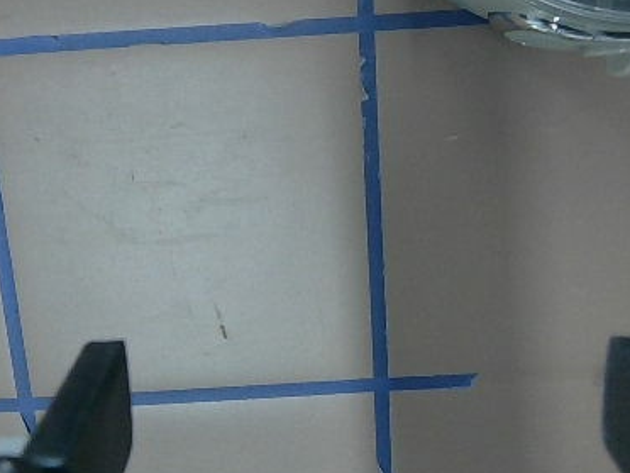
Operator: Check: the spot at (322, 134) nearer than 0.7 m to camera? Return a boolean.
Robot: true
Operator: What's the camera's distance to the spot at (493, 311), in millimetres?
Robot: Roughly 522 mm.
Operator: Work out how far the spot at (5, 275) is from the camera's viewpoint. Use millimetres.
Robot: 514 mm or so.
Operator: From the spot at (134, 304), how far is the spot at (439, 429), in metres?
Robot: Roughly 0.220 m in a straight line.
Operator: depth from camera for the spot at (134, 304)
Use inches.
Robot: The depth is 20.5 in.
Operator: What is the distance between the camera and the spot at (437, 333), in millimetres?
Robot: 527 mm or so.
